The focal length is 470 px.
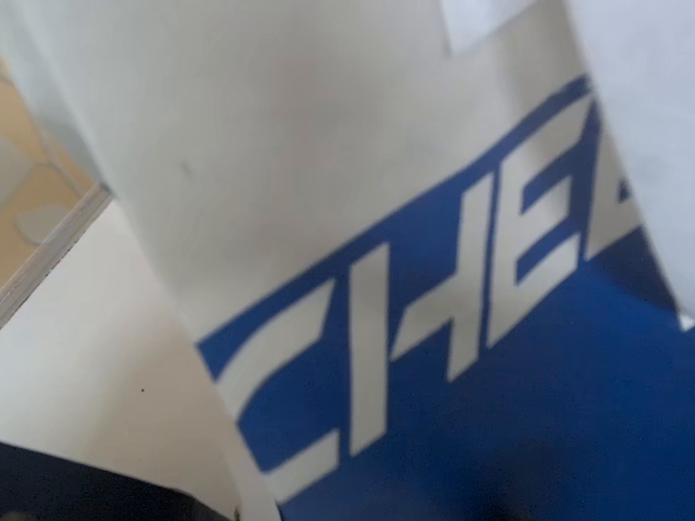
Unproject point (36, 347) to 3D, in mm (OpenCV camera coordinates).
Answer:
(-189, 49, 257)

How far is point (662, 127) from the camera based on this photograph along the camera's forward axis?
78mm

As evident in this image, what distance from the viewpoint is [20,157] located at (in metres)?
0.28

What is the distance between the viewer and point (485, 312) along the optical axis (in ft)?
0.34

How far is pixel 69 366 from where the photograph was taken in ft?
0.82

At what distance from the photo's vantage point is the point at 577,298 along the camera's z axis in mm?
110

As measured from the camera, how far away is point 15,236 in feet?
0.96

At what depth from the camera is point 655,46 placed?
0.07 metres

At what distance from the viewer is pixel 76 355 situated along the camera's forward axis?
0.829 feet

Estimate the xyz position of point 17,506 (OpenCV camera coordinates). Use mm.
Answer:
(-71, 50, 89)

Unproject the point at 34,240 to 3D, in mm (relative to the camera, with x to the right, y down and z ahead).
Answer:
(-227, -14, 307)

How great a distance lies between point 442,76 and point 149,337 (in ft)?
0.76

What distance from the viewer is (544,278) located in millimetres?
106

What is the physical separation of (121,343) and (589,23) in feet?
0.85
